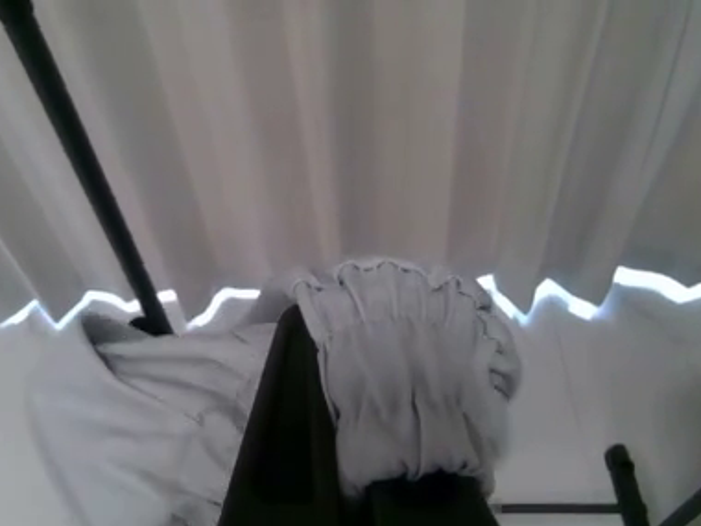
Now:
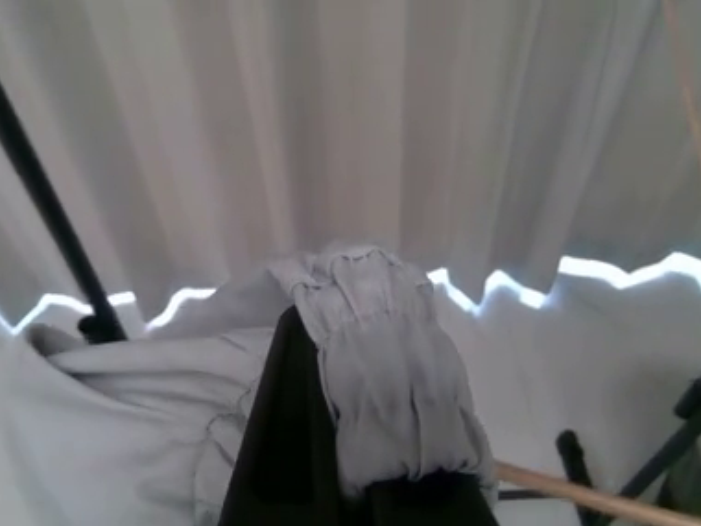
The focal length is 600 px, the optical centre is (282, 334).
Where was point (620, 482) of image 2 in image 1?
[675, 501]
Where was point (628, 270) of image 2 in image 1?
[687, 284]
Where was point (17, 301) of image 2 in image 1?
[61, 297]
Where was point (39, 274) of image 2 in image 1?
[83, 270]
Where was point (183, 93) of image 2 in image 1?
[233, 92]
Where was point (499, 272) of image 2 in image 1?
[549, 281]
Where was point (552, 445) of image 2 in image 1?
[600, 459]
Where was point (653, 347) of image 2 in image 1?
out of view
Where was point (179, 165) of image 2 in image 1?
[227, 164]
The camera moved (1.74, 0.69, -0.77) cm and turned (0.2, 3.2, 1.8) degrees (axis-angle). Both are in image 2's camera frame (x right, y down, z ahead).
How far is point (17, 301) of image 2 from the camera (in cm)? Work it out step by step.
In image 1: (61, 297)
Lens distortion: small
Without the rotation = (61, 297) rotated by (-0.2, -3.2, -1.8) degrees = (21, 306)
Parallax in y = 306 - 301 = 5 px, too small to triangulate
Estimated depth ~ 157.5 cm
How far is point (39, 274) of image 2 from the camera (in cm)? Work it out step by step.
In image 1: (83, 270)
Lens distortion: small
Without the rotation = (83, 270) rotated by (-0.2, -3.2, -1.8) degrees = (43, 278)
Parallax in x = 43 - 39 = 4 px, too small to triangulate
Estimated depth ~ 154.8 cm
